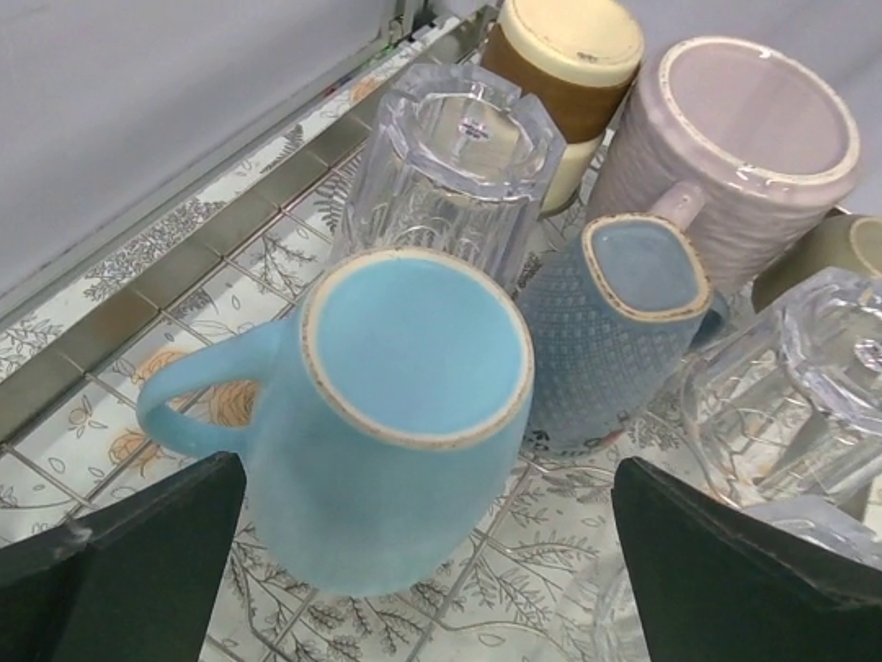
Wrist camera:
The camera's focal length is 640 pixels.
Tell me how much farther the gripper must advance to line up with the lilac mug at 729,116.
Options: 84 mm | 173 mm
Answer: 173 mm
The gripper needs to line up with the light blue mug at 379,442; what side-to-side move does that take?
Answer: 9 mm left.
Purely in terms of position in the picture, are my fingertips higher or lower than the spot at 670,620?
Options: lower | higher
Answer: higher
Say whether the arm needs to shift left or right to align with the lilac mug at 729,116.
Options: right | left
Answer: right
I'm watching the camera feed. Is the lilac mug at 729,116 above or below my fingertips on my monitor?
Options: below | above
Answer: above
